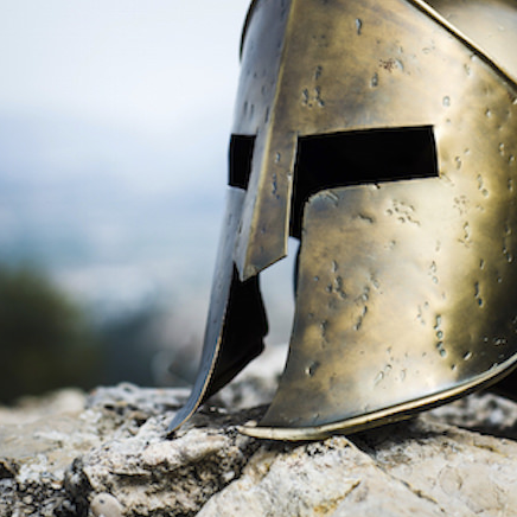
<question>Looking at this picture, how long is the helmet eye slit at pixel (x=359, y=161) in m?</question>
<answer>approximately 0.084 metres</answer>
